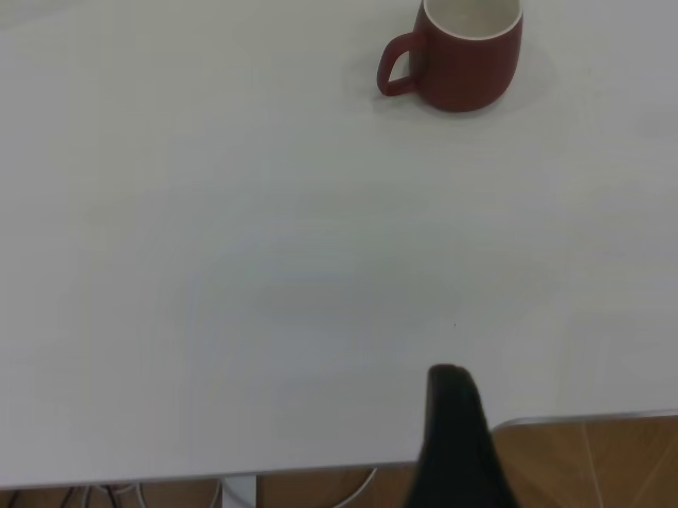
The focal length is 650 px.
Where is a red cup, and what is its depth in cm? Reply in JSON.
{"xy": [462, 44], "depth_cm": 50.3}
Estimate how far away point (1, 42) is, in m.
0.627
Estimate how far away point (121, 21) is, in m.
0.635
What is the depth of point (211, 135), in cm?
57.3
